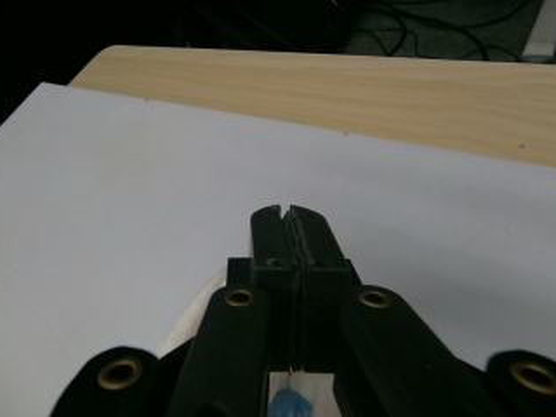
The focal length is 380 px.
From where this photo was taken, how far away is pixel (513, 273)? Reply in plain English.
The camera is 6.8 inches from pixel (513, 273).
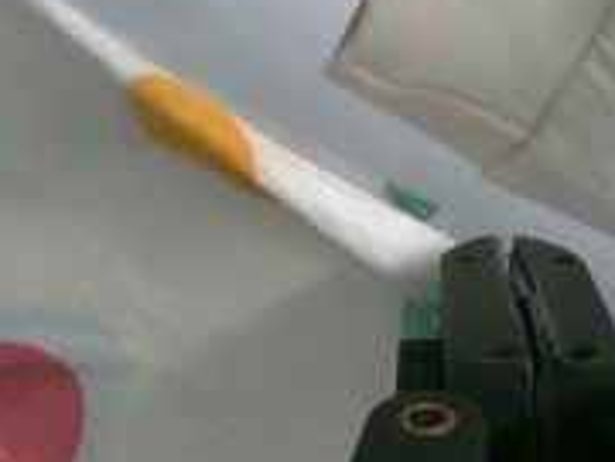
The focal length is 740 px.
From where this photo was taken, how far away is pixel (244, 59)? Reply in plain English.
The camera is 10.9 inches from pixel (244, 59).
